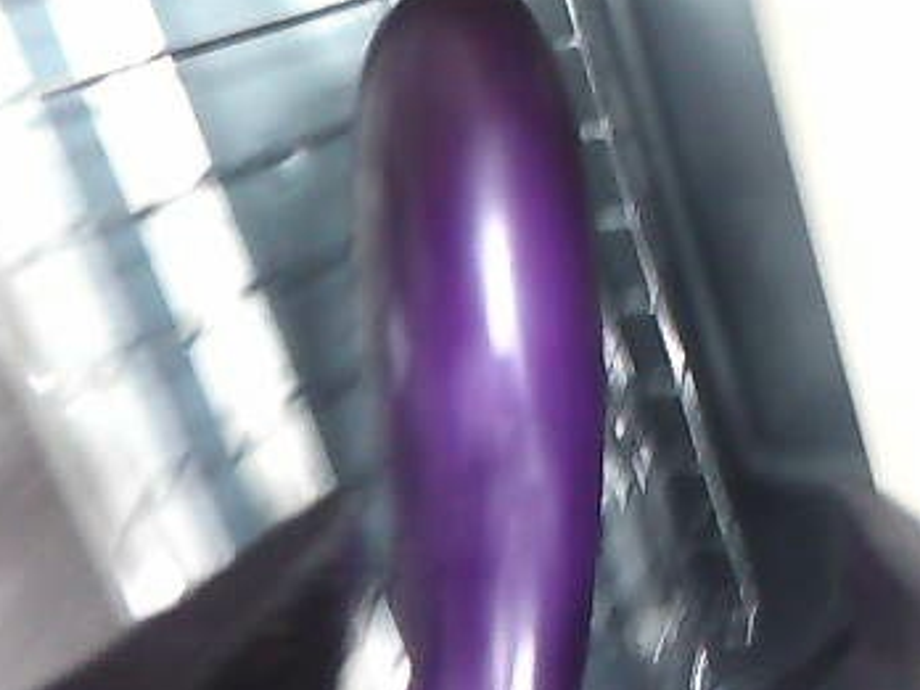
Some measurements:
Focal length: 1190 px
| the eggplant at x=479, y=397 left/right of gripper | left |
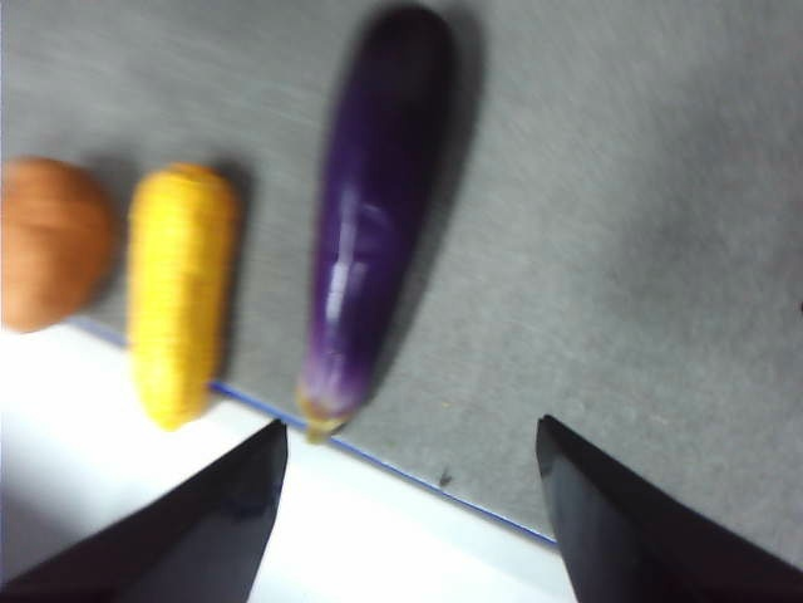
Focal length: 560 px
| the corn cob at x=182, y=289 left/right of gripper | left |
